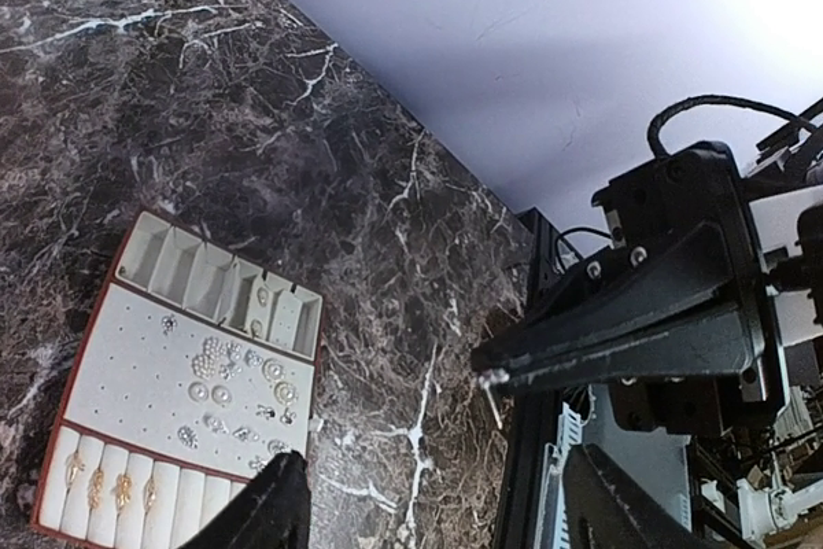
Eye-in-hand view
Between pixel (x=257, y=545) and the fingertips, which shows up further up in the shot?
The fingertips
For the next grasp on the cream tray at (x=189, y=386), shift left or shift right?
Left
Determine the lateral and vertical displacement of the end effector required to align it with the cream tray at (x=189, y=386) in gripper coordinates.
14.2 cm to the left, 9.7 cm down
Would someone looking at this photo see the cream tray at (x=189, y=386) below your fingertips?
No
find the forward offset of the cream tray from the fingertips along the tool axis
About 11.7 cm
